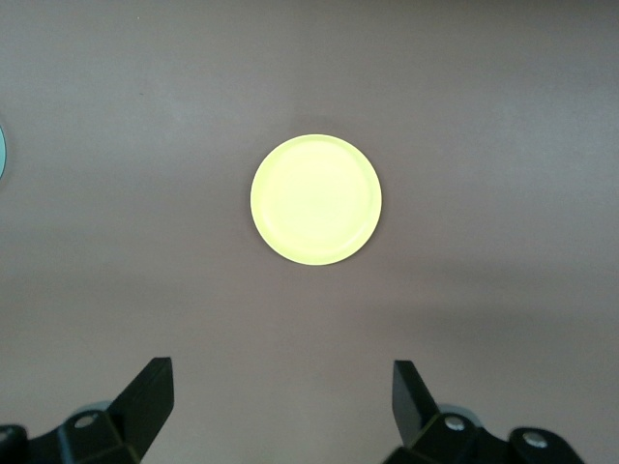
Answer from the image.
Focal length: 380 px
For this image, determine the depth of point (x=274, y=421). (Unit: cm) 61.1 cm.
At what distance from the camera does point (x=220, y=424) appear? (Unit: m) 0.618 m.
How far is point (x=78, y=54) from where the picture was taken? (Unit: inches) 21.0 in.
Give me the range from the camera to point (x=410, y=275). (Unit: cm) 55.9 cm.
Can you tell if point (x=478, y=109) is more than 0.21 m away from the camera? Yes.
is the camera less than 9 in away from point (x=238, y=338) No.
